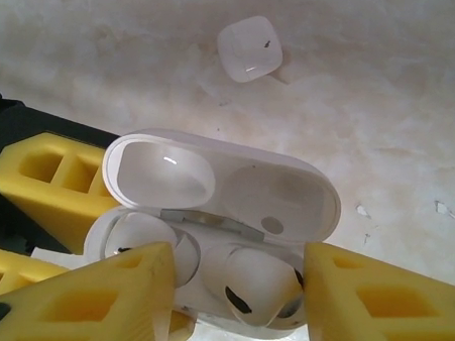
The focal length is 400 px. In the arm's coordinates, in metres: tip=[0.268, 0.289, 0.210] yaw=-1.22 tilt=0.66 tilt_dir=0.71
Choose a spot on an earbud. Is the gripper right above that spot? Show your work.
Earbud: pixel (258, 285)
Going straight down, the gripper lands at: (240, 260)
Error right in the picture ≈ 0.004 m
Error up in the picture ≈ -0.006 m
Picture right, in the arm's axes = (cos(yaw), sin(yaw)) = (cos(-1.22), sin(-1.22)) = (0.344, -0.939)
Picture up, in the arm's axes = (-sin(yaw), cos(yaw)) = (0.939, 0.344)
Move = error right · picture right + error up · picture up = 0.004 · (0.344, -0.939) + (-0.006) · (0.939, 0.344) = (-0.004, -0.006) m
New position = tip + move = (0.268, 0.289) + (-0.004, -0.006) = (0.264, 0.283) m
Distance to move = √((-0.004)² + (-0.006)²) = 0.007 m
Lined up (within 0.02 m)? 0.007 < 0.02, so yes
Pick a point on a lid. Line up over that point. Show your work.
Lid: pixel (155, 168)
Going straight down, the gripper lands at: (240, 260)
Error right in the picture ≈ -0.022 m
Error up in the picture ≈ 0.022 m
Picture right, in the arm's axes = (cos(yaw), sin(yaw)) = (cos(-1.22), sin(-1.22)) = (0.344, -0.939)
Picture up, in the arm's axes = (-sin(yaw), cos(yaw)) = (0.939, 0.344)
Move = error right · picture right + error up · picture up = -0.022 · (0.344, -0.939) + 0.022 · (0.939, 0.344) = (0.013, 0.028) m
New position = tip + move = (0.268, 0.289) + (0.013, 0.028) = (0.281, 0.317) m
Distance to move = √(0.013² + 0.028²) = 0.031 m
Lined up before the move (within 0.02 m)? 0.031 ≥ 0.02, so no
